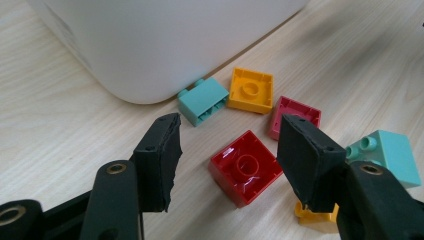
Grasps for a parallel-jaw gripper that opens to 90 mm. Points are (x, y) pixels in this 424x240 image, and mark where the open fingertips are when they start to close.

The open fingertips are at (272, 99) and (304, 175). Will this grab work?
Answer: No

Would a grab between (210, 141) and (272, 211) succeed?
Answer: Yes

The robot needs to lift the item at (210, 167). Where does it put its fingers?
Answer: [[207, 201], [270, 148]]

